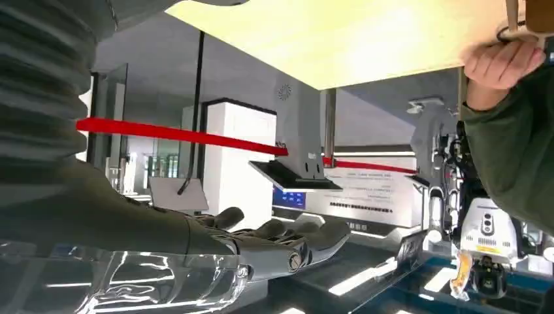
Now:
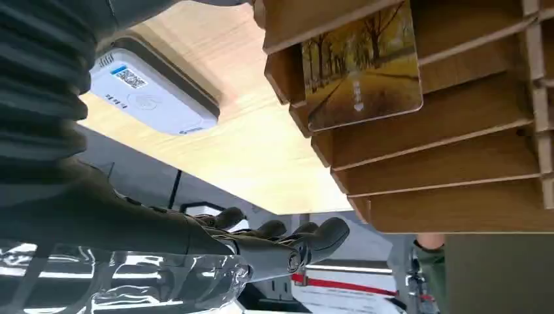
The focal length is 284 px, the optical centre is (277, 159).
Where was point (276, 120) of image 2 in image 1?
out of view
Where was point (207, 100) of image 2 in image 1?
out of view
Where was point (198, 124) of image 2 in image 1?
out of view
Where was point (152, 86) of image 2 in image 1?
out of view
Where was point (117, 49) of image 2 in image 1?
out of view
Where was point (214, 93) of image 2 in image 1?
out of view
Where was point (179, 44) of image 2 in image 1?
out of view
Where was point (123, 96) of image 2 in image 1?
out of view
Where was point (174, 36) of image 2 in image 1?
out of view
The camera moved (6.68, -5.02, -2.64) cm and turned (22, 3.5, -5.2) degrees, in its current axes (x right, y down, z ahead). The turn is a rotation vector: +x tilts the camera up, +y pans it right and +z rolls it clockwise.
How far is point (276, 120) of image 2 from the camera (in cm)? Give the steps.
In image 1: out of view, so can't triangulate
Depth by eye ≈ 34.5 cm
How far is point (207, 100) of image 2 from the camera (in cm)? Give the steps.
In image 1: out of view, so can't triangulate
Depth by eye ≈ 31.6 cm
